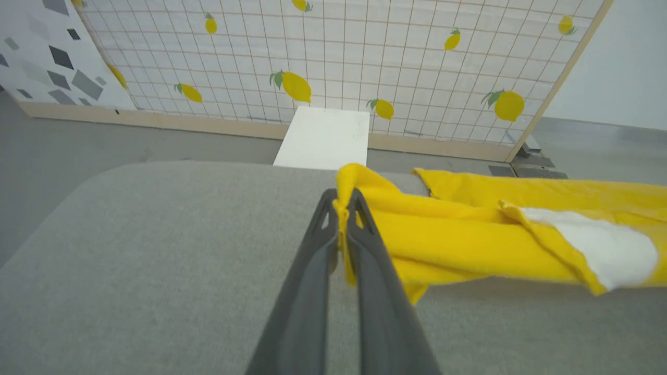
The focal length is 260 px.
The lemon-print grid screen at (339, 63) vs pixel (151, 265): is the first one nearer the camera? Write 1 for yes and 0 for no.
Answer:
0
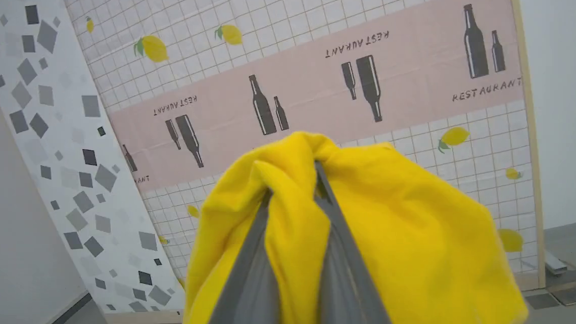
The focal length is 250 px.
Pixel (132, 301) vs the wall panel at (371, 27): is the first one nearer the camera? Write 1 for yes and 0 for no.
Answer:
0
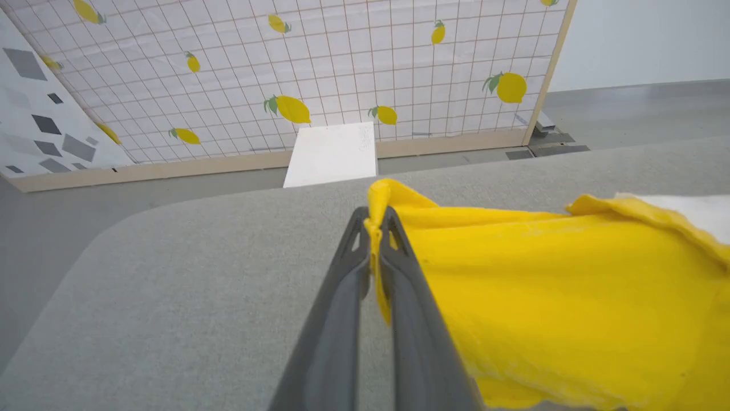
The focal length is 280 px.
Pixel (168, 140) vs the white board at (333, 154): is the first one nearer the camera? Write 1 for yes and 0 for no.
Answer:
0
